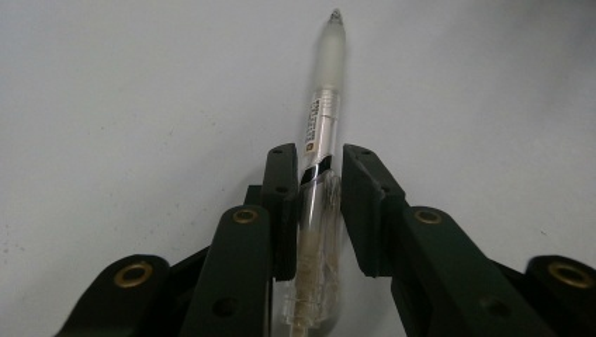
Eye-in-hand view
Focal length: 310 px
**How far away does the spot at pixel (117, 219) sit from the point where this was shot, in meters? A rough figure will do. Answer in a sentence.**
The range from the camera to the spot at pixel (117, 219) is 0.10 meters.

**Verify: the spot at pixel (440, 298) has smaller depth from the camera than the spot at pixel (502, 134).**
yes

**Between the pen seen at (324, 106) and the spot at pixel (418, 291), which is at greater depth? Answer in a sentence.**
Of the pen seen at (324, 106) and the spot at pixel (418, 291), the camera is farther from the pen seen at (324, 106).

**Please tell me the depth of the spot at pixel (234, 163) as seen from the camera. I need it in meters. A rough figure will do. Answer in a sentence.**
In camera coordinates, the spot at pixel (234, 163) has a depth of 0.12 meters.

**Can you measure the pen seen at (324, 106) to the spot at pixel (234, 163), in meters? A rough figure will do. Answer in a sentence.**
In the real scene, the pen seen at (324, 106) and the spot at pixel (234, 163) are separated by 0.04 meters, point to point.

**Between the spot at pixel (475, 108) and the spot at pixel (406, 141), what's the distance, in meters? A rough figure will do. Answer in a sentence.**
Going straight from the spot at pixel (475, 108) to the spot at pixel (406, 141) covers 0.04 meters.

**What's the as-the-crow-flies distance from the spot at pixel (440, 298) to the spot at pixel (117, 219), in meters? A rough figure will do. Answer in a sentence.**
The segment joining the spot at pixel (440, 298) and the spot at pixel (117, 219) has a length of 0.10 meters.

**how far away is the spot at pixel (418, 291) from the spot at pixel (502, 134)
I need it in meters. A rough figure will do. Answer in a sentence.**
As the crow flies, the spot at pixel (502, 134) to the spot at pixel (418, 291) is 0.10 meters.

